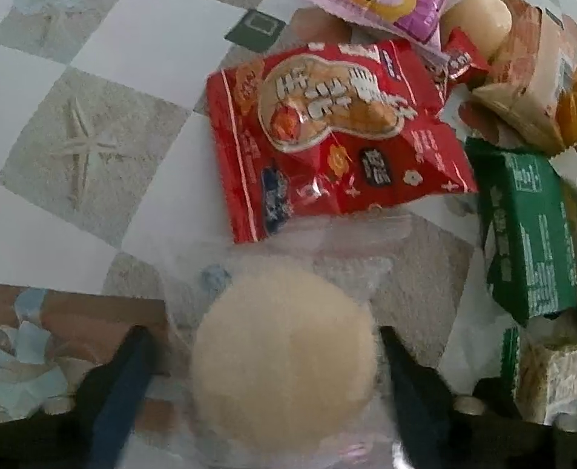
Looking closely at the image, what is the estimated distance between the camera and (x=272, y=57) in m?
0.121

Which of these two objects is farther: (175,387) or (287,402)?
(175,387)

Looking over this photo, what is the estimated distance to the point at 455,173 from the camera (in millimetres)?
114

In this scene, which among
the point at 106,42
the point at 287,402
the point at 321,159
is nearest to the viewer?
the point at 287,402

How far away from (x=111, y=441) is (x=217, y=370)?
3.7cm

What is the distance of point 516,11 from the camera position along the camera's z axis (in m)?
0.156

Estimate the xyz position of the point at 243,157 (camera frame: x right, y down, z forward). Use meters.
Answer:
(-0.015, -0.026, 0.123)

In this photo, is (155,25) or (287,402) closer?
(287,402)

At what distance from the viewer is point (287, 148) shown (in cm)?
11.8

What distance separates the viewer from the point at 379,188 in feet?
0.402

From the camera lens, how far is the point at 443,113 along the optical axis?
0.525ft

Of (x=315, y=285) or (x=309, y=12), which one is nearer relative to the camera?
(x=315, y=285)

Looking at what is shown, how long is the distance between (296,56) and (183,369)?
0.115 m

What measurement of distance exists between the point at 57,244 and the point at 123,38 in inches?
3.83

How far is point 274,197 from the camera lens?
119mm

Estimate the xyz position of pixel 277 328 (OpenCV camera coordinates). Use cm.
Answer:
(-0.3, 2.6, 10.1)

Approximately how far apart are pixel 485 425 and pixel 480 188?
4.40 inches

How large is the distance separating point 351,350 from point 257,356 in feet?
0.087

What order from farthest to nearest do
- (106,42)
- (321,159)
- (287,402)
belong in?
(106,42)
(321,159)
(287,402)

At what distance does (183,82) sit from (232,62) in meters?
0.023

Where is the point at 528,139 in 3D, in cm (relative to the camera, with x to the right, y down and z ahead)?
(12.6, -4.9, 16.0)

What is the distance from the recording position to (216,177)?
0.136m

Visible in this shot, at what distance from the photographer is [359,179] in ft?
0.402
